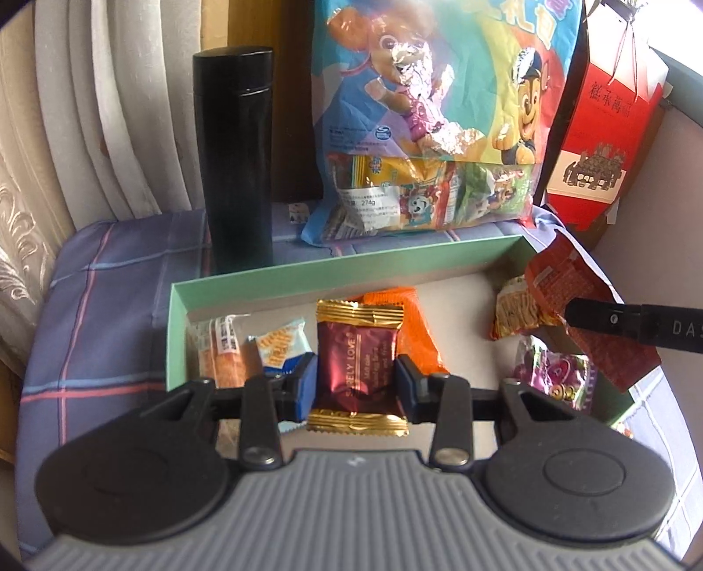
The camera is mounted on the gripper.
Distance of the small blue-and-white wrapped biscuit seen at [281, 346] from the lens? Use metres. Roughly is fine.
0.26 metres
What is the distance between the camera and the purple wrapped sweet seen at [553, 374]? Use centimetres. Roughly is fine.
26 centimetres
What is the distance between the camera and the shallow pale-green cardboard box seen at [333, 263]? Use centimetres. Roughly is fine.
29 centimetres
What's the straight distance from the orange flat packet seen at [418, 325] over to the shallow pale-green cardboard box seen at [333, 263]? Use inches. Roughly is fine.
4 inches
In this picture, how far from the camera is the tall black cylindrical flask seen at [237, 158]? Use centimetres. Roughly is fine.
24 centimetres
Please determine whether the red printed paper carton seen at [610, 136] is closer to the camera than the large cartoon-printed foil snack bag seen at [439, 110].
no
